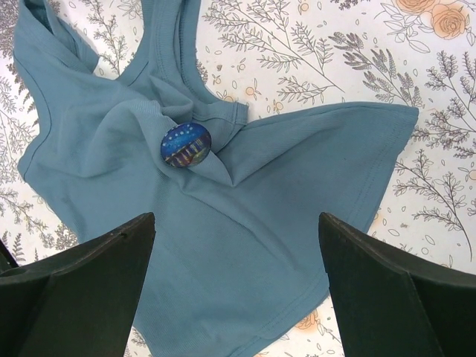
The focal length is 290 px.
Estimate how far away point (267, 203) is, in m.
0.296
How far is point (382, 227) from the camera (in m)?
0.277
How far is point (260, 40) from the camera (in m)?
0.294
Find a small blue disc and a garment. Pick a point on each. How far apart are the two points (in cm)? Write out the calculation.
Small blue disc: pixel (186, 146), depth ≈ 24.2 cm
Garment: pixel (236, 274), depth ≈ 30.2 cm
Gap across the image ≈ 13.2 cm
Depth gap = 30.2 - 24.2 = 6.0 cm
Total distance = √(gap across the image² + depth gap²) = √(13.2² + 6.0²) = 14.5 cm
